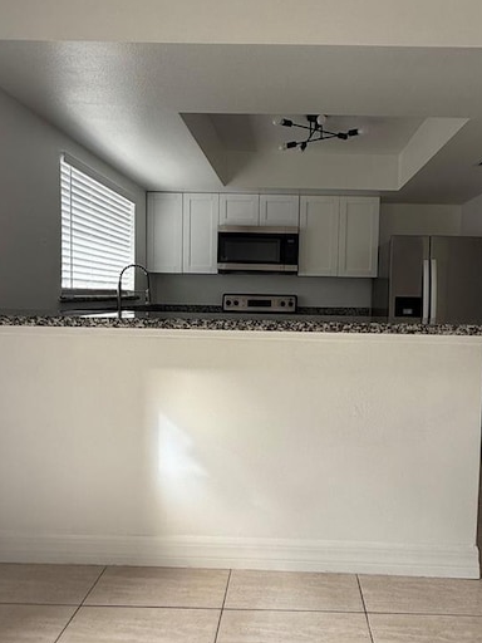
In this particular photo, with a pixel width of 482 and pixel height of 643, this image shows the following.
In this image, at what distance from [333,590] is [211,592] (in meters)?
0.46

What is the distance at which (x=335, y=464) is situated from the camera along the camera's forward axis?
2.01 meters

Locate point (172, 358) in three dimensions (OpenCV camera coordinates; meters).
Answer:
(-0.27, 0.15, 2.07)

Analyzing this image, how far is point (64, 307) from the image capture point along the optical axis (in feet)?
10.3

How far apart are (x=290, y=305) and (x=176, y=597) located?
3.09 meters

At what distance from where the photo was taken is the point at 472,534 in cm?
195

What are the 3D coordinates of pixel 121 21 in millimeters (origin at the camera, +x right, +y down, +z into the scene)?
(-421, -1071, 1819)

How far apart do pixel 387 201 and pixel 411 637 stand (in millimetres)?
3810

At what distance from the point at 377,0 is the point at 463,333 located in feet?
4.05

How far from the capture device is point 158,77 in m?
2.13

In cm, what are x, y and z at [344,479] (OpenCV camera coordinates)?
(43, 64, 200)

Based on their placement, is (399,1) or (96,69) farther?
(96,69)

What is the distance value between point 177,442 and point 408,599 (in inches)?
42.2

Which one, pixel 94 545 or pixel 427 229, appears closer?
pixel 94 545

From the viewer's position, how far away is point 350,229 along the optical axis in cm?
447

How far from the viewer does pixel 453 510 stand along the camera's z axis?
6.41ft

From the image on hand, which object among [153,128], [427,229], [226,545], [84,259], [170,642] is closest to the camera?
[170,642]

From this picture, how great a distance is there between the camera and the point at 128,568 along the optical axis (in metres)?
2.08

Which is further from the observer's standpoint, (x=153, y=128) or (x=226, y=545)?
(x=153, y=128)

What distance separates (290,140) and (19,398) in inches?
109

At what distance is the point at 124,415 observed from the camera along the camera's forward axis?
6.90 feet

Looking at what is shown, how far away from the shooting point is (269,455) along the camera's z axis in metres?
2.04

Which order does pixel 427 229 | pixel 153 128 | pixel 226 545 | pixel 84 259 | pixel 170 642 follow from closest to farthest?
pixel 170 642, pixel 226 545, pixel 153 128, pixel 84 259, pixel 427 229
